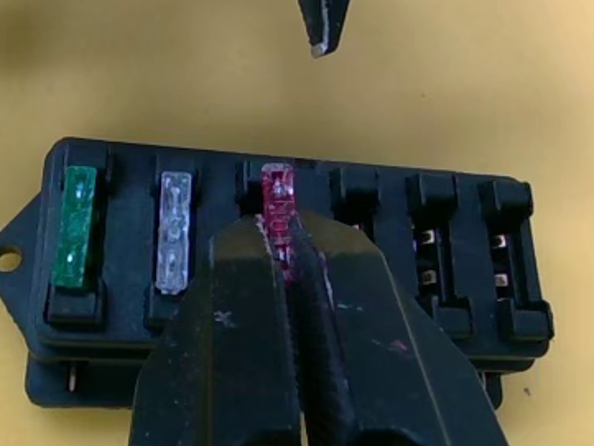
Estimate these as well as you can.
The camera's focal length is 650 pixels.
Taking 200 mm as the threshold, is the spot at pixel <323, 7> beyond it from the camera? Reply YES or NO. -> NO
Is distance camera to the spot at pixel <147, 280> smaller than 260 mm? Reply YES or NO. -> YES
How far is it from the spot at pixel <323, 7> over to the spot at pixel <352, 246> (mm)? Leave out the unit. -> 54
Check if the spot at pixel <338, 142> is closer to camera than the spot at pixel <81, 203>. Reply YES or NO. -> NO
Estimate depth: the spot at pixel <504, 214>. (in mm) Leave out the unit. -> 135
